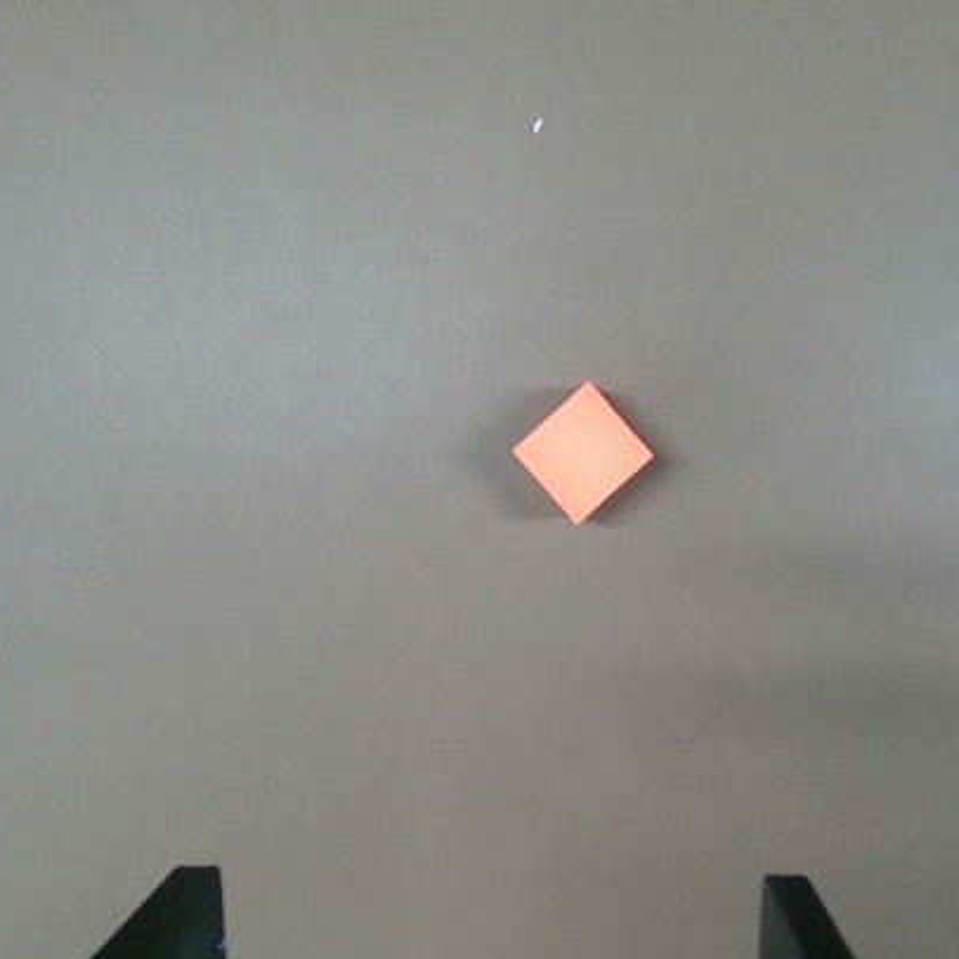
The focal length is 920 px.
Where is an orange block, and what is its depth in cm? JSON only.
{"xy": [582, 454], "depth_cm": 54.9}
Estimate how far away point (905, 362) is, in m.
0.594
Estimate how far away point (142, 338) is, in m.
0.602
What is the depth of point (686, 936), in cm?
65.9
